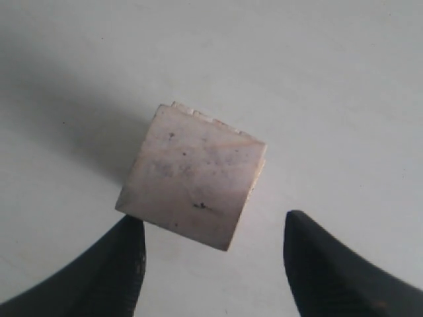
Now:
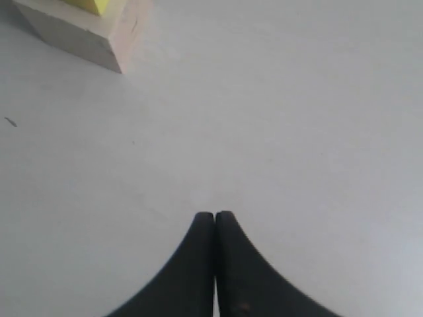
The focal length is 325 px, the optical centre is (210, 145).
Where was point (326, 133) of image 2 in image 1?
out of view
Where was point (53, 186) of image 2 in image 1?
out of view
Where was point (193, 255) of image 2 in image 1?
on the gripper
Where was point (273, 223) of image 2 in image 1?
out of view
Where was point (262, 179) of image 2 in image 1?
out of view
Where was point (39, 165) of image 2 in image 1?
out of view
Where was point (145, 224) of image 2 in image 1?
out of view
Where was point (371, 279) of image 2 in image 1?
out of view
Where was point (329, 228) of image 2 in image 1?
out of view
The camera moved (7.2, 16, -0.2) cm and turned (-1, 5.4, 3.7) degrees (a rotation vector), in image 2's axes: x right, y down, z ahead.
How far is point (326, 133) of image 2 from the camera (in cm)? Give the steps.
Same point in image 1: out of view, so can't triangulate
Depth by eye ≈ 35.2 cm
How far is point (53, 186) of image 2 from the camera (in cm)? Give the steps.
Same point in image 1: out of view, so can't triangulate
Depth by eye ≈ 31.4 cm
